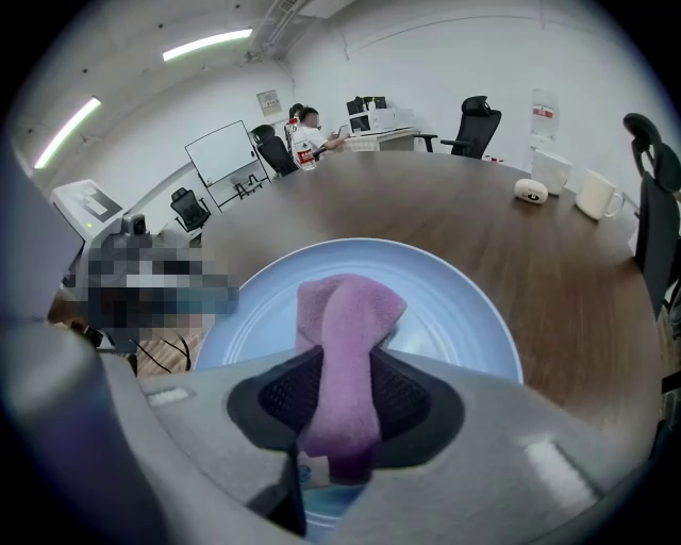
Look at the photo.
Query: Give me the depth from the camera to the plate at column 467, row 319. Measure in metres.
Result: 0.101 metres.
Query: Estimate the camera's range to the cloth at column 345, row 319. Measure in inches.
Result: 4.1 inches.
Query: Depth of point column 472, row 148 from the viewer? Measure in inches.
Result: 36.2 inches.
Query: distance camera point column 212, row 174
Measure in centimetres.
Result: 241.5 centimetres.
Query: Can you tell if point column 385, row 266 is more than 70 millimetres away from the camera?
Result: Yes.
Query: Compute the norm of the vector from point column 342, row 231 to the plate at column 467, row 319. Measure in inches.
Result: 7.9 inches.
